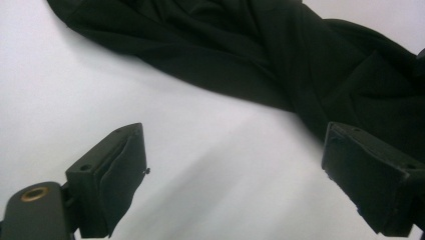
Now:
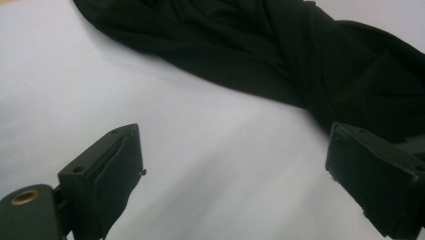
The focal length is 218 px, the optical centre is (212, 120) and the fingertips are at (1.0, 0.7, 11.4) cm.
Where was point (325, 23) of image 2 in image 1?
[312, 22]
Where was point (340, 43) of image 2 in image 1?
[328, 43]
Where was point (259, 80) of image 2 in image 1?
[244, 82]
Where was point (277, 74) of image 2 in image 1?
[263, 76]
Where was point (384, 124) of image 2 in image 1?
[376, 126]
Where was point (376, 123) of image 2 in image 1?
[367, 125]
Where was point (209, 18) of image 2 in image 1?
[192, 16]
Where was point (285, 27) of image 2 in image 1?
[270, 26]
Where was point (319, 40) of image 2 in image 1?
[306, 39]
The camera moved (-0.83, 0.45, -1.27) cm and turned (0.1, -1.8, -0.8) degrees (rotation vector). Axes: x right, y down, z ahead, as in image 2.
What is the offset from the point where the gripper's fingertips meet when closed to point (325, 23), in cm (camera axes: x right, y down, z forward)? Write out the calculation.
In image 1: (312, 22)
Lens distortion: small
Without the rotation = (312, 22) rotated by (-0.1, 1.8, 0.8) degrees = (322, 22)
Shift in x = 322 - 325 = -3 px, too small to triangulate
Depth ≈ 19.2 cm
Right of the camera = (x - centre x) × depth / focal length = (325 - 212) × 19.2 / 218 = 10.0 cm
Down from the camera = (y - centre y) × depth / focal length = (23 - 120) × 19.2 / 218 = -8.5 cm
Offset = (right, down, depth) - fingertips = (10.0, -8.5, 19.2) - (1.0, 0.7, 11.4) = (9.0, -9.2, 7.8) cm
Would the fingertips close on that exact spot? no
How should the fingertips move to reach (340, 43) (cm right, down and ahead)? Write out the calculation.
In image 1: (328, 43)
Lens distortion: small
Without the rotation = (328, 43) rotated by (-0.1, 1.8, 0.8) degrees = (338, 44)
Shift in x = 338 - 340 = -2 px, too small to triangulate
Depth ≈ 18.9 cm
Right of the camera = (x - centre x) × depth / focal length = (340 - 212) × 18.9 / 218 = 11.1 cm
Down from the camera = (y - centre y) × depth / focal length = (43 - 120) × 18.9 / 218 = -6.7 cm
Offset = (right, down, depth) - fingertips = (11.1, -6.7, 18.9) - (1.0, 0.7, 11.4) = (10.1, -7.4, 7.5) cm
Would the fingertips close on that exact spot? no
